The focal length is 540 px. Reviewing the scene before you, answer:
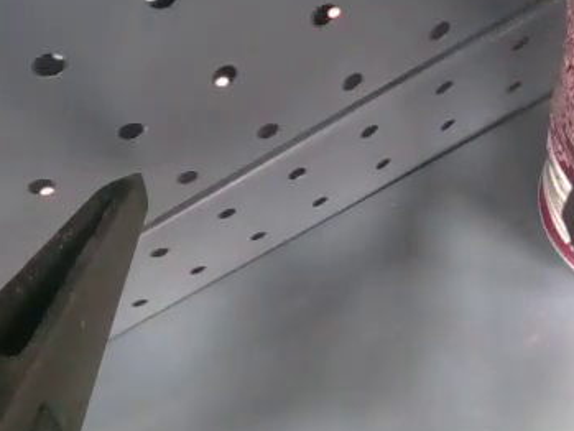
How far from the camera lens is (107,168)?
0.190 metres

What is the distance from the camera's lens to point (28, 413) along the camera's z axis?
7.6cm

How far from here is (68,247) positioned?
3.94 inches

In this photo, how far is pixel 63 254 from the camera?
99 mm

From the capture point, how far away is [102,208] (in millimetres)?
112

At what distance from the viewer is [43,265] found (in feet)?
0.312
